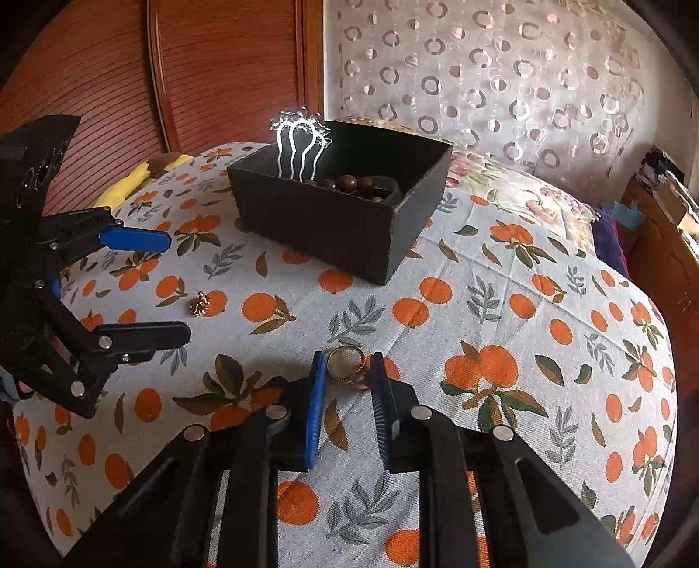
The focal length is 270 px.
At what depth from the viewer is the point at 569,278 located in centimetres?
16.9

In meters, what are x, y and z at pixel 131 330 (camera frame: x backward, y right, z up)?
(-0.097, -0.103, -0.017)

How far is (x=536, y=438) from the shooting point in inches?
3.89

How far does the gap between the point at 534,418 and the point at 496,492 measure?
83 millimetres

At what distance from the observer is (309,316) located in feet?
0.495

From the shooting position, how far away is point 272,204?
16.2 centimetres

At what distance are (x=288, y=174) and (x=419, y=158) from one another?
0.361 feet

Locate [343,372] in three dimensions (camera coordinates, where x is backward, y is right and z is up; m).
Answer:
(-0.129, -0.002, -0.038)

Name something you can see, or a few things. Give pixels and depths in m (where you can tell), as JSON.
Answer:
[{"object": "silver hair comb", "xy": [299, 149], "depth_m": 0.205}, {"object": "gold ring", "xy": [345, 361]}]

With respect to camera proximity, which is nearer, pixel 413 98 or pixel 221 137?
pixel 221 137

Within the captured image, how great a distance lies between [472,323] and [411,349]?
0.042m

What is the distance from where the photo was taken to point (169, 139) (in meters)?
0.626

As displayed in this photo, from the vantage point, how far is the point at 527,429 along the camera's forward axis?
0.103 metres

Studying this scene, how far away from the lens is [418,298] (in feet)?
0.520

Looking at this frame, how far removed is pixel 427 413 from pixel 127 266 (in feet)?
0.846

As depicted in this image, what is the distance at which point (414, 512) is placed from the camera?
3.33 inches

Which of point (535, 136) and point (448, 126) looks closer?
point (535, 136)

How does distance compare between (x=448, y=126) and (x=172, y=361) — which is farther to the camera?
(x=448, y=126)
